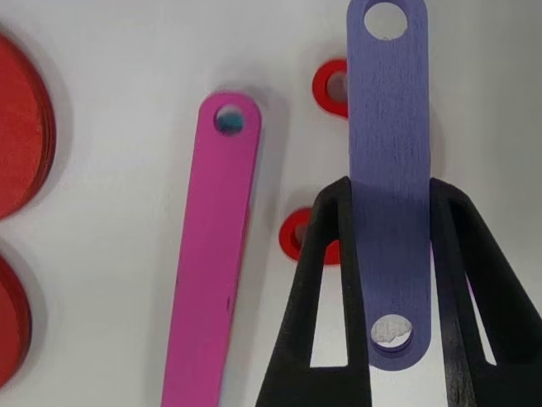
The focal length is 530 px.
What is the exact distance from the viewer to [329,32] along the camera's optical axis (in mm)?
173

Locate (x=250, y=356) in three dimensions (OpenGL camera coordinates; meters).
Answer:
(-0.007, -0.056, -0.197)

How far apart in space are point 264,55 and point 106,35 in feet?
0.170

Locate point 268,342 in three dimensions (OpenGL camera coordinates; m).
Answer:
(0.000, -0.050, -0.195)

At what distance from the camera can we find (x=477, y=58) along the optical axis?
6.57 inches

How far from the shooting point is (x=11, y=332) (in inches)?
7.89

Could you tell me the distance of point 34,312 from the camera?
206mm

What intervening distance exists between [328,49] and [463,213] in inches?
3.35

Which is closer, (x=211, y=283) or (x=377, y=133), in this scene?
(x=377, y=133)

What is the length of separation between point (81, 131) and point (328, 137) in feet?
0.274

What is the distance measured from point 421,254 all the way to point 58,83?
0.445ft

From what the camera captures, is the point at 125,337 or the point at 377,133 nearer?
the point at 377,133

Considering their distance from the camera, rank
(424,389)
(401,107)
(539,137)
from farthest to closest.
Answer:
1. (424,389)
2. (539,137)
3. (401,107)

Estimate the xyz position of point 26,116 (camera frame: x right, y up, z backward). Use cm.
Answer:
(-7.7, 2.8, -18.5)

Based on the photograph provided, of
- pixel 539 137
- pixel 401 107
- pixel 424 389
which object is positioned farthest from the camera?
pixel 424 389

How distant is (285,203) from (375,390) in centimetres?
7.7

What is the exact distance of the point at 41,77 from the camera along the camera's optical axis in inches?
7.49

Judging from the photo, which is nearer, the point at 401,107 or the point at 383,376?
the point at 401,107

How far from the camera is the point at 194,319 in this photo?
0.191 metres

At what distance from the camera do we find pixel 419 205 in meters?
0.120

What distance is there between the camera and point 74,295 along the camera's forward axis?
20.3 cm

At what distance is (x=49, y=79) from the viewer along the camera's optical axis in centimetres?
19.0

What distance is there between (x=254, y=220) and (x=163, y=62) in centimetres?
6.0
